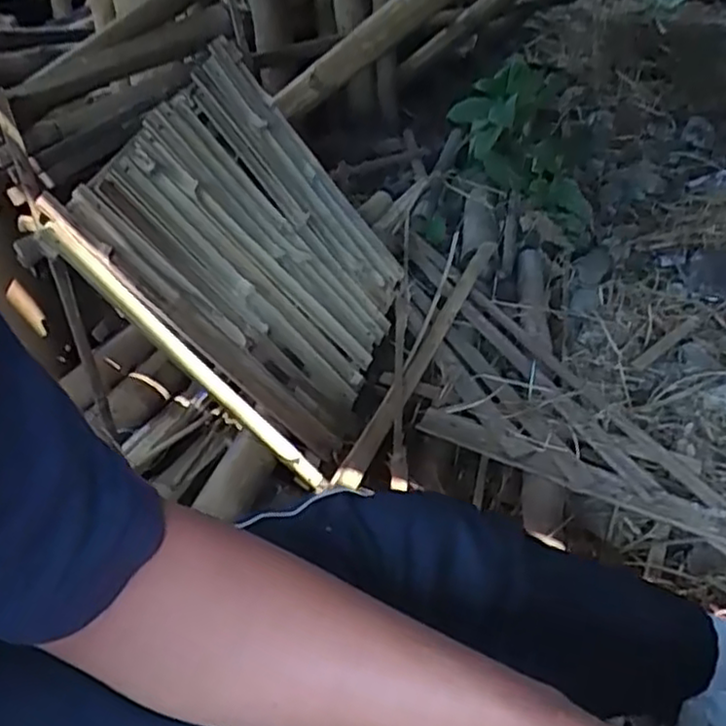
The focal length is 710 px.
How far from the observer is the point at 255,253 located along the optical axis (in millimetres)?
1021

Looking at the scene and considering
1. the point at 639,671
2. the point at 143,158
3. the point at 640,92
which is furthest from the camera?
the point at 640,92

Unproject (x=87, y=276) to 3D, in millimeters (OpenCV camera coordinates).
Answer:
(-316, -99, 817)

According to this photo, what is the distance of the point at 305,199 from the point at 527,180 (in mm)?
571

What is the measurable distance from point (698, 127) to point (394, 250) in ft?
3.006

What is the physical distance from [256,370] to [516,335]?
17.49 inches

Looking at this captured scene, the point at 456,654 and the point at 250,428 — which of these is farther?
the point at 250,428

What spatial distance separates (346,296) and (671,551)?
60.3 centimetres

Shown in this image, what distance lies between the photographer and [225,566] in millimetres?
373

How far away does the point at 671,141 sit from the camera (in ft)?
6.016

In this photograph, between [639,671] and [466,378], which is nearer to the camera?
[639,671]

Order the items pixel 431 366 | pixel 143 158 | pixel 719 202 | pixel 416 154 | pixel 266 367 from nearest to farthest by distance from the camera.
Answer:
1. pixel 143 158
2. pixel 266 367
3. pixel 431 366
4. pixel 719 202
5. pixel 416 154

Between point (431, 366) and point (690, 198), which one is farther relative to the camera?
point (690, 198)

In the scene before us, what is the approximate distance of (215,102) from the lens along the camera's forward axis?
1.008 metres

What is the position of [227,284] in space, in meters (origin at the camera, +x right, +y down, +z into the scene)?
(-0.184, -0.106, 0.967)

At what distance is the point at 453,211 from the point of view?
156.5cm

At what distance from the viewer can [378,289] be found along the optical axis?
48.03 inches

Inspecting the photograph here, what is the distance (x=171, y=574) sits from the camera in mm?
369

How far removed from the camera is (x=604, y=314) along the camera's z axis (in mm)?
1274

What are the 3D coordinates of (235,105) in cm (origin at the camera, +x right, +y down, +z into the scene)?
(-18.5, -37.1, 102.8)

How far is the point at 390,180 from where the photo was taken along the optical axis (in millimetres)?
1714

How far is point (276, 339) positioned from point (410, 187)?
72.0 cm

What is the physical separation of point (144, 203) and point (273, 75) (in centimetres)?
73.1
